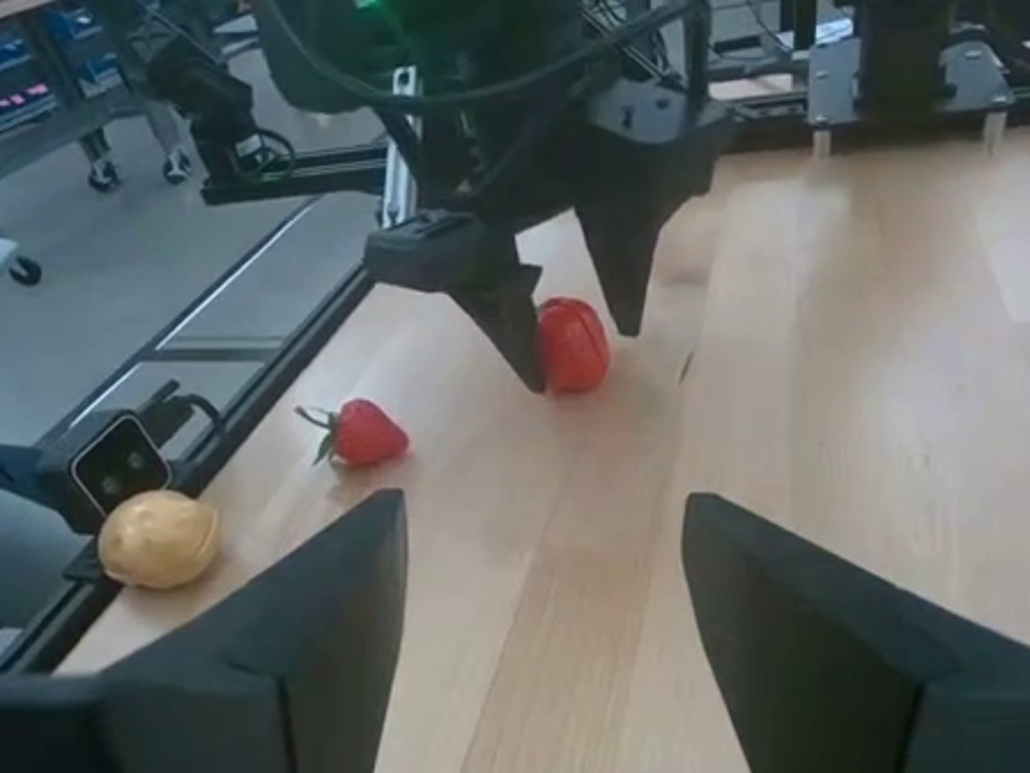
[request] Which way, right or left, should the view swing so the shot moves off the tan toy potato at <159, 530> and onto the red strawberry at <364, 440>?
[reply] Right
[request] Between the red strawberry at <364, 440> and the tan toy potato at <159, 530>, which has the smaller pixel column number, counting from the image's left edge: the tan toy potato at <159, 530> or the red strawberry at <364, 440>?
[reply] The tan toy potato
